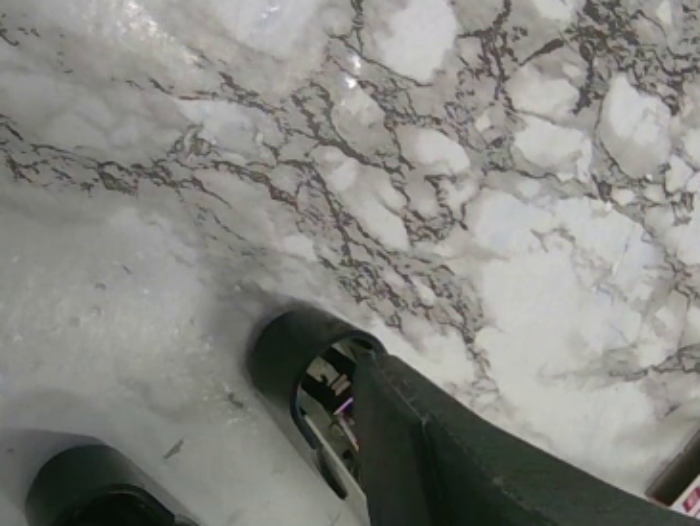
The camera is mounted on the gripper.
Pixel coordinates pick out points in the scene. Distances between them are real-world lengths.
- The spot at 196,12 and the spot at 466,498: distance? Tell me briefly.
- Roughly 11.7 centimeters in a straight line.
- Next: depth of the spot at 624,22 minus depth of the spot at 466,498. Tell me briefly.
- I'd say 15.2 centimeters.
- Which is further off, the spot at 338,455 or the spot at 8,73? Tell me briefly.
- The spot at 338,455, I'd say.
- Looking at this photo, what's the depth of the spot at 200,189? Tell me briefly.
- It's roughly 18.2 centimeters from the lens.
